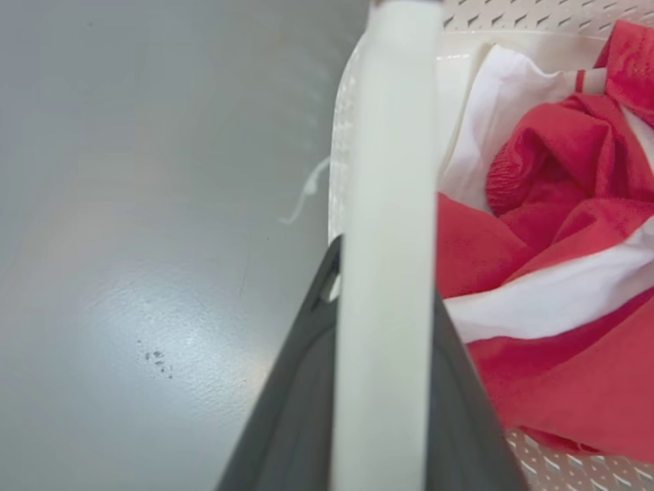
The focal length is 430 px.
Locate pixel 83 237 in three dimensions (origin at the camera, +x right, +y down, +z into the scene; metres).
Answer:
(-0.113, -0.004, 0.207)

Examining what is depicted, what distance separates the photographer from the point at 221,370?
24.0cm

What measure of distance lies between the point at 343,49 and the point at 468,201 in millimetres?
95

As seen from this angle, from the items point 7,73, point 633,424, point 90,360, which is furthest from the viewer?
point 90,360

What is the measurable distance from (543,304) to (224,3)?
0.600ft

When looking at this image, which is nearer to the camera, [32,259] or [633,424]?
[633,424]

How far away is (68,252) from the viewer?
0.207 m

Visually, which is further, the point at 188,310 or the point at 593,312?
the point at 188,310

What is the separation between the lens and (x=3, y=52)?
0.179m

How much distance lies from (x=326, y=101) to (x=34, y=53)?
0.126 metres

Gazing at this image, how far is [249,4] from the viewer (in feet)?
0.630

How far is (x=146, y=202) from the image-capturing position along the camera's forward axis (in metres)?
0.208

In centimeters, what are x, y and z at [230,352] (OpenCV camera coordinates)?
(-5.1, 5.7, 23.8)

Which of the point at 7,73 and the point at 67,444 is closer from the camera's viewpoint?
the point at 7,73

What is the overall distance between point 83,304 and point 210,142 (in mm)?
100

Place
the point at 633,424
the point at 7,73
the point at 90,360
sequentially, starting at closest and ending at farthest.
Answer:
the point at 633,424, the point at 7,73, the point at 90,360

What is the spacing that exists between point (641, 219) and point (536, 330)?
5.3 cm

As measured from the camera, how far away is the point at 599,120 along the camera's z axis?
15.4cm

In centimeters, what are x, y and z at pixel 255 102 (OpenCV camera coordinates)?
(-3.4, -6.8, 20.4)

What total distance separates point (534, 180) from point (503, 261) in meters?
0.042

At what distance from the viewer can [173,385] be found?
0.237m

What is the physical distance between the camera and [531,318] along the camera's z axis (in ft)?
0.494

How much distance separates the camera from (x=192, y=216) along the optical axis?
0.214 m
